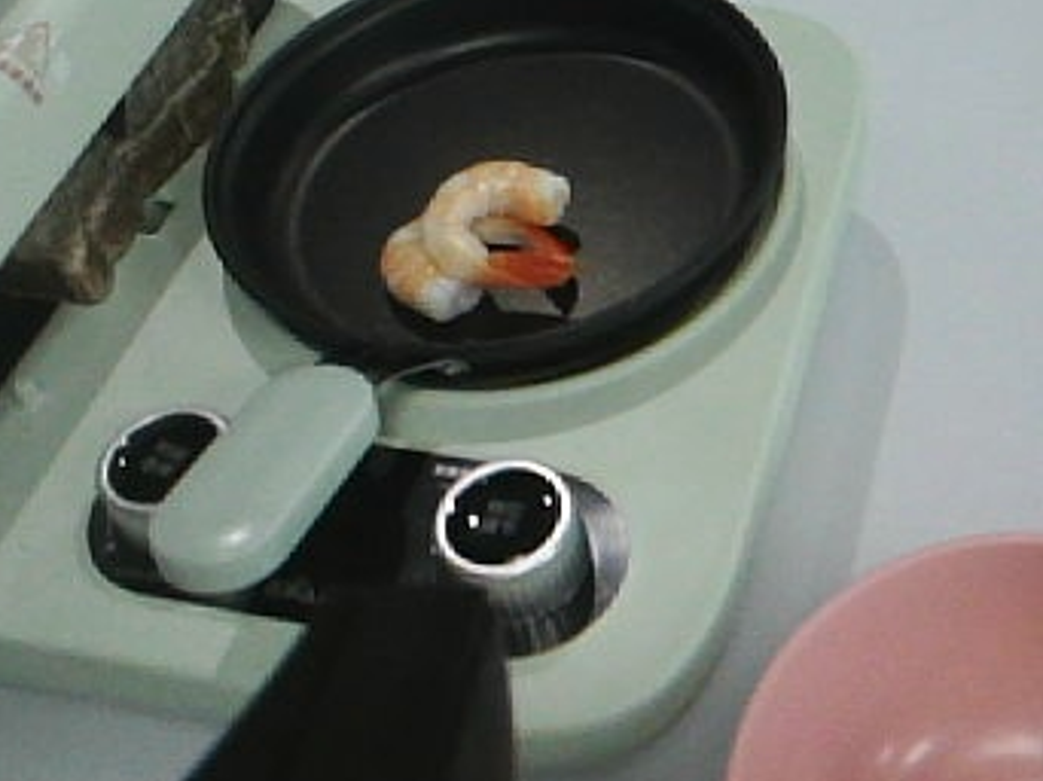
How wide must the gripper open to fit around the shrimp? Tell me briefly.
Answer:
The shrimp: about 5.2 centimeters.
Work out how far the shrimp seen at (480, 239) is from the round black pan seen at (593, 68). Answer in a sentence.
Answer:
That's roughly 8.6 centimeters.
In this picture, how far from the camera is the shrimp? Tell me briefly.
Answer:
Close to 41.7 centimeters.
